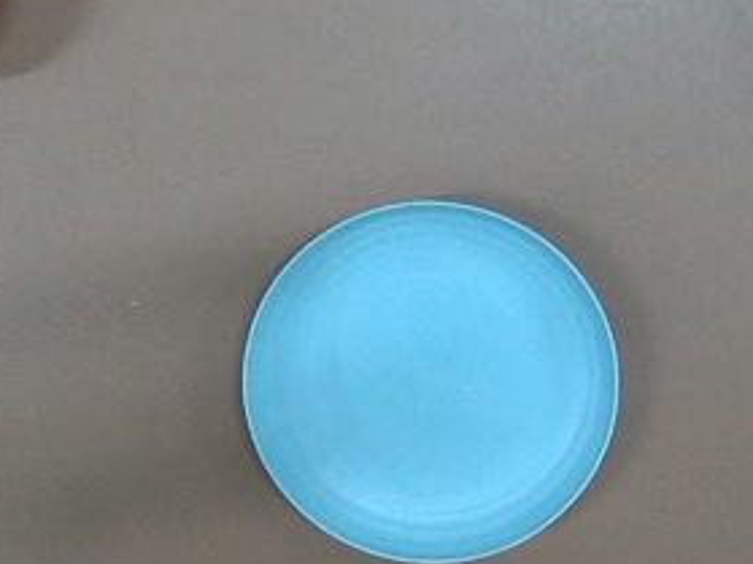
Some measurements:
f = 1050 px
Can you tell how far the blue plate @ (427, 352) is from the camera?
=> 22.4in.
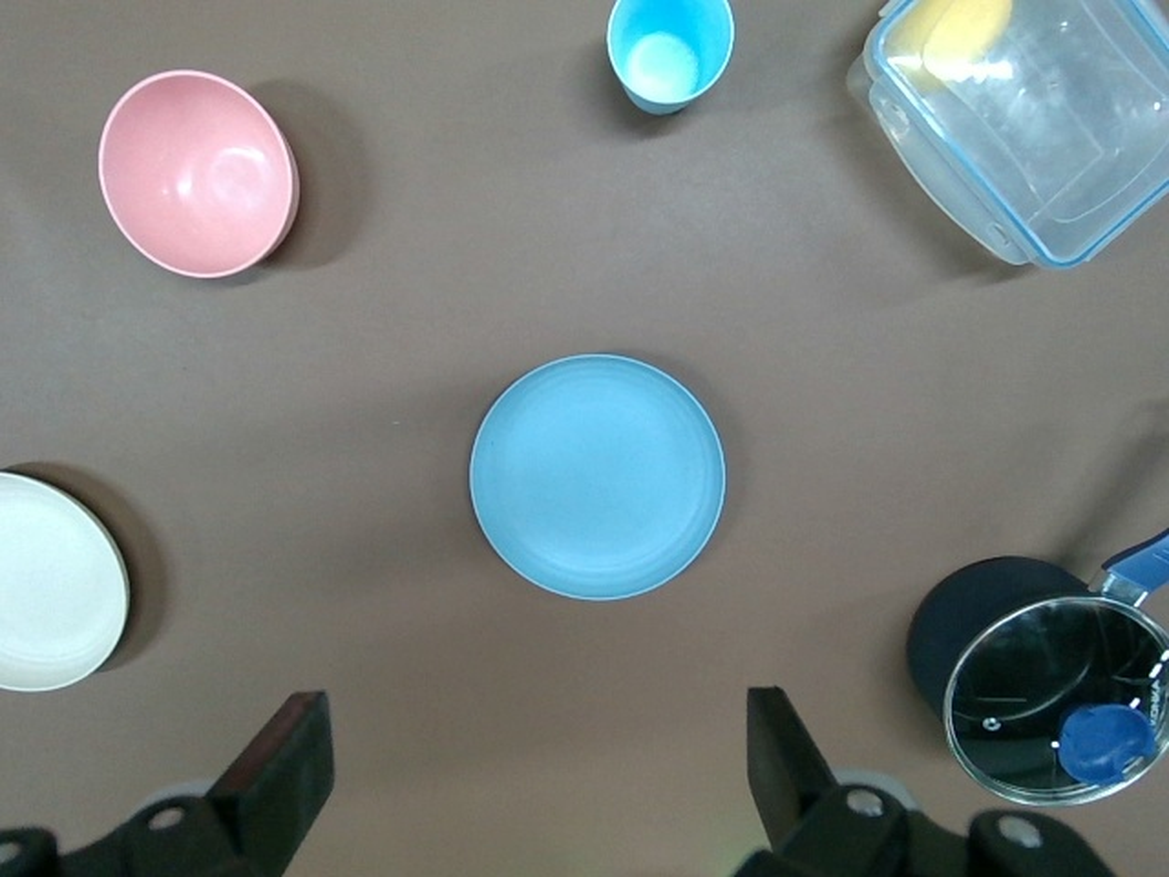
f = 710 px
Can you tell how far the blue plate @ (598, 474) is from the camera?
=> 22.5in.
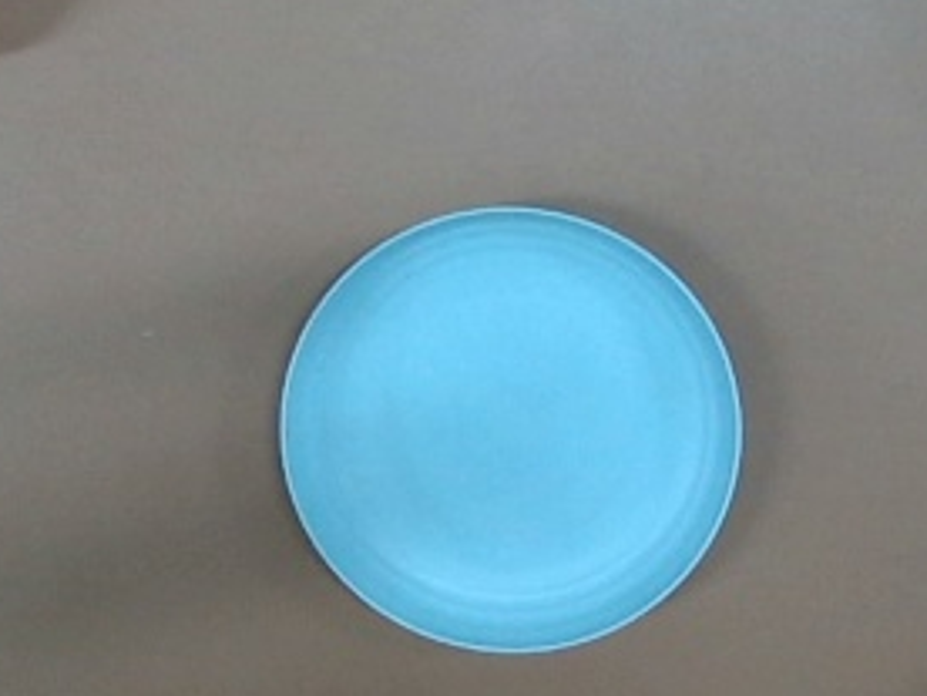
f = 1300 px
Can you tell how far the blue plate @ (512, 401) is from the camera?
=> 22.8in.
